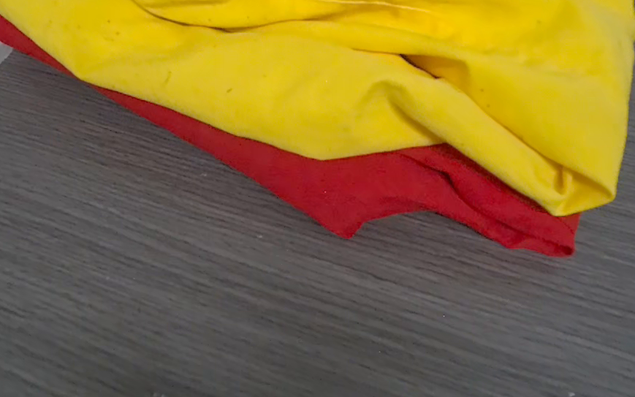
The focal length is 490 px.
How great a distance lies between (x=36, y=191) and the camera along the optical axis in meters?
0.192

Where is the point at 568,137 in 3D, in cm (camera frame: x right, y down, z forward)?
(8.5, -2.1, 18.3)

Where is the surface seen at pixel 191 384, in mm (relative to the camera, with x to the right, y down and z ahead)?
(-42, 57, 159)

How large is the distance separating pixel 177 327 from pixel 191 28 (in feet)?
0.391

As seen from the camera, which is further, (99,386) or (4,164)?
(4,164)

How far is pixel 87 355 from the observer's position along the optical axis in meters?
0.159

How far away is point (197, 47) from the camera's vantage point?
0.635ft

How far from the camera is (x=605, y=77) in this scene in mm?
193

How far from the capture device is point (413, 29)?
195mm

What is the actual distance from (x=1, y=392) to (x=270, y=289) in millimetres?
94

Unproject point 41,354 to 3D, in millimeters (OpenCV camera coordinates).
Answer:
(-93, 49, 156)

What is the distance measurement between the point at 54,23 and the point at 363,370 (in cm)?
18.2

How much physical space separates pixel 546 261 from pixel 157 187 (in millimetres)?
160

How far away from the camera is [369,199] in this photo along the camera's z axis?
19.0 cm

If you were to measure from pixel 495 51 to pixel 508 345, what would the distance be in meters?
0.100

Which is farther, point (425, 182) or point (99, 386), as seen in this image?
point (425, 182)

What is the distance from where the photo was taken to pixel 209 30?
20.6 centimetres

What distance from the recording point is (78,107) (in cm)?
22.2

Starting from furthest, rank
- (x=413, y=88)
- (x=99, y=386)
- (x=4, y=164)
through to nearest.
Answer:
(x=4, y=164), (x=413, y=88), (x=99, y=386)

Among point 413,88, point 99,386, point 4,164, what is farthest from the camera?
point 4,164

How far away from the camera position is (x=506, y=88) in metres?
0.182

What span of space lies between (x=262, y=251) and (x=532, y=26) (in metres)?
0.130
